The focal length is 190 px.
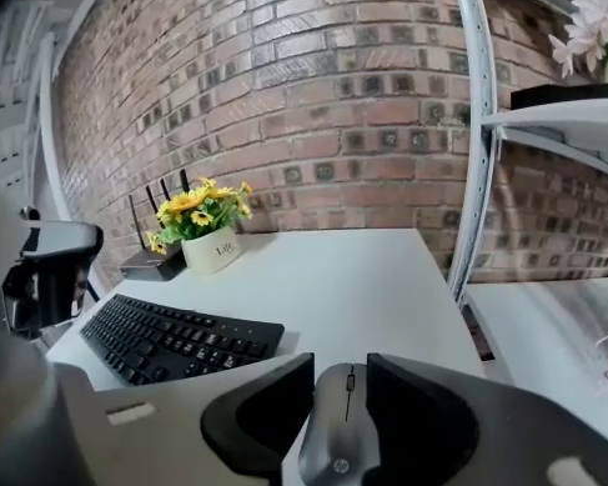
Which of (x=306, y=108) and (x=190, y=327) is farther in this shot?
(x=306, y=108)

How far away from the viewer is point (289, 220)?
1.696ft

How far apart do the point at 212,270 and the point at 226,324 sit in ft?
0.688

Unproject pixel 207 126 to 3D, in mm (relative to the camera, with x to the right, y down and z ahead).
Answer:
(-274, -322, 473)

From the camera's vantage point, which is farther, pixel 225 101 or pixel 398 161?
pixel 225 101

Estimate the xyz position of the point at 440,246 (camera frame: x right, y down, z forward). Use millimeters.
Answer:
(349, 3, 407)

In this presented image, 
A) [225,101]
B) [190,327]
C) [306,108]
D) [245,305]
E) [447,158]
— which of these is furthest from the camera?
[225,101]

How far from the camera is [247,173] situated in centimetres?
49.5

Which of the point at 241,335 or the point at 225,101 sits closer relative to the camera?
the point at 241,335

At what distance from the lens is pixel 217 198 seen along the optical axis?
1.238 feet

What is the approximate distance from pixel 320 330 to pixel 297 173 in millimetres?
371

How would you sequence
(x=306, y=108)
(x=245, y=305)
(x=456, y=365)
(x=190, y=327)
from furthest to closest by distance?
(x=306, y=108) → (x=245, y=305) → (x=190, y=327) → (x=456, y=365)

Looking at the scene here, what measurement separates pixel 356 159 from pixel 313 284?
293mm

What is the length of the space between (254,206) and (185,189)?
18.3 cm

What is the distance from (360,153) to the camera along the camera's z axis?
388 millimetres

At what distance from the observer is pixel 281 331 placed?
0.185 m

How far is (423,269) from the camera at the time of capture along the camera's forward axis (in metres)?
0.266

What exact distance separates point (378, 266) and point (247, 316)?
0.223 metres

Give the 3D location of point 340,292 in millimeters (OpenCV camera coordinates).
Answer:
(51, 72, 260)

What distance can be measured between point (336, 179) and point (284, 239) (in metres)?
0.195

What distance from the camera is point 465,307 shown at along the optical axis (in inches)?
14.61

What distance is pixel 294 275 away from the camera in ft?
1.063

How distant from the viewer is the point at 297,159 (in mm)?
439
